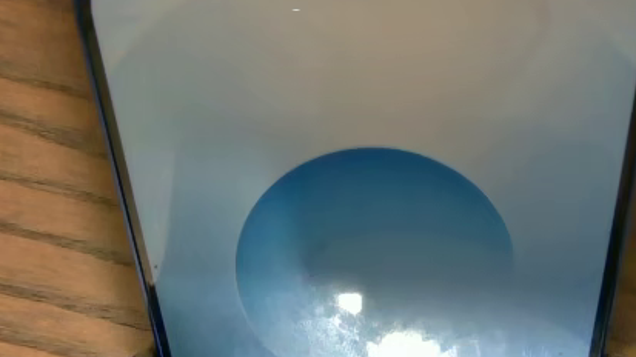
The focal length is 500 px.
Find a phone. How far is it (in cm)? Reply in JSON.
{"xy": [373, 90], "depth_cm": 6.5}
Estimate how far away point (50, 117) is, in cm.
7.6
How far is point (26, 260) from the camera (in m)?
0.09
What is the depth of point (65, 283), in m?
0.09
